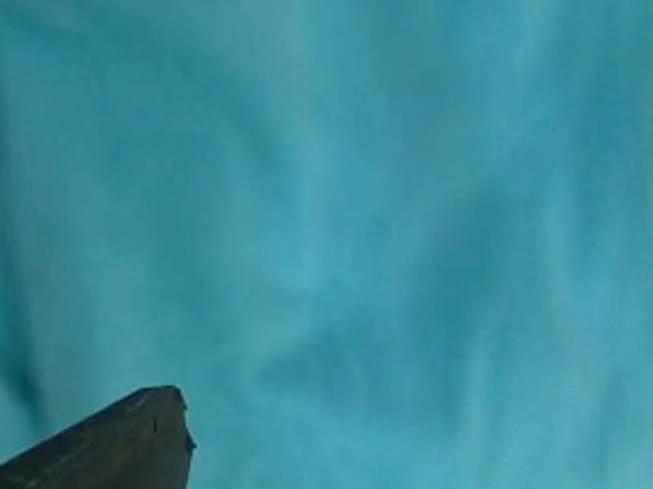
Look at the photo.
Looking at this photo, what's the depth of the surface at [251, 285]?
1. 171.1 cm
2. 88.8 cm
3. 23.9 cm
4. 46.1 cm
Answer: 3
What's the 3D distance the surface at [157, 15] to the surface at [83, 63]?
1. 3.9 cm
2. 1.9 cm
Answer: 2
Measure the straight-line distance from the surface at [59, 309] to the surface at [307, 116].
1. 4.3 cm
2. 11.9 cm
3. 2.6 cm
4. 7.2 cm
Answer: 4
Could you check which is nearer to the camera, the surface at [83, 63] or the surface at [512, 456]?
1. the surface at [83, 63]
2. the surface at [512, 456]
Answer: 1
